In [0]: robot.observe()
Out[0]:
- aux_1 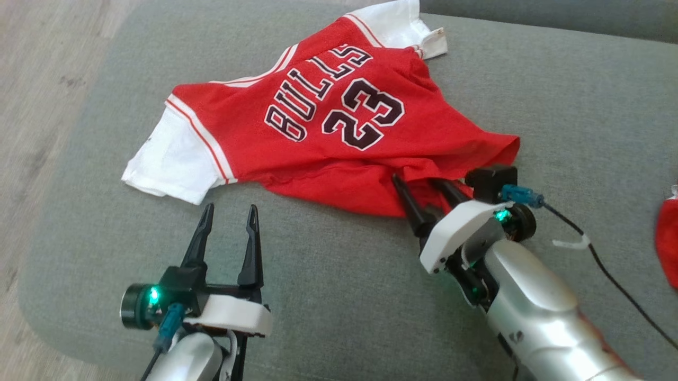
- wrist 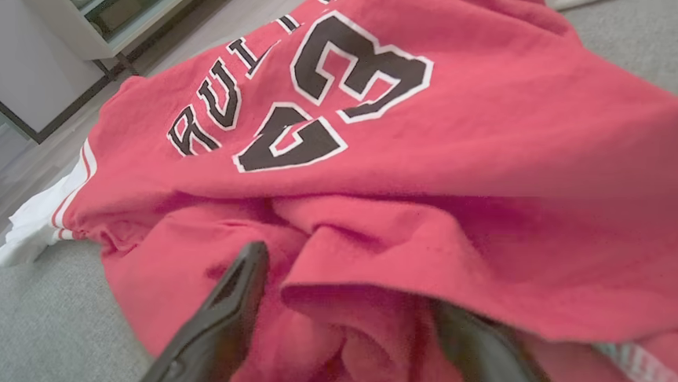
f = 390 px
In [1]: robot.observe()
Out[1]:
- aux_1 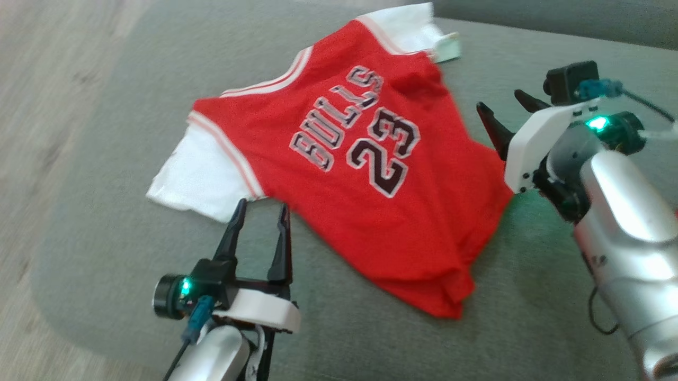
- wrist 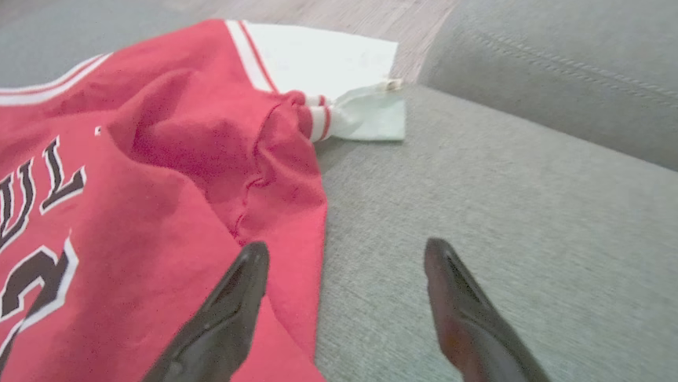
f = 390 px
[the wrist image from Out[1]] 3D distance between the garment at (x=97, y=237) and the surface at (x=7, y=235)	9.8 cm.
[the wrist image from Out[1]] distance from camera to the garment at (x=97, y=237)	14.1 cm.
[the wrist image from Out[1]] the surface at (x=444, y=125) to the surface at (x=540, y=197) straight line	7.7 cm.
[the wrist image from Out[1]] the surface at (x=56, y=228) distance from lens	18.5 cm.
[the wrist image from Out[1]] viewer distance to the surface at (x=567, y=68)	34.2 cm.
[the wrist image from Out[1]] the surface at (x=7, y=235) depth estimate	19.4 cm.
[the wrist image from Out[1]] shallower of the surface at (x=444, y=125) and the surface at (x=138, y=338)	The surface at (x=138, y=338).
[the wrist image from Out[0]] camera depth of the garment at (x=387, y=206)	10.2 cm.
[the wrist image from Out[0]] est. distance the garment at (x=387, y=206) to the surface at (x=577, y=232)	4.7 cm.
